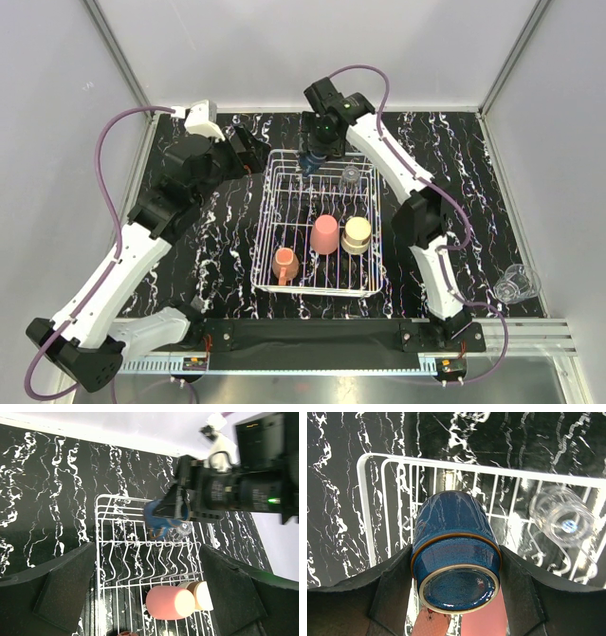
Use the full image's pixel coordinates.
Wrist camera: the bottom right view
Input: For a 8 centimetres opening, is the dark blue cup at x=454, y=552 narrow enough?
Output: yes
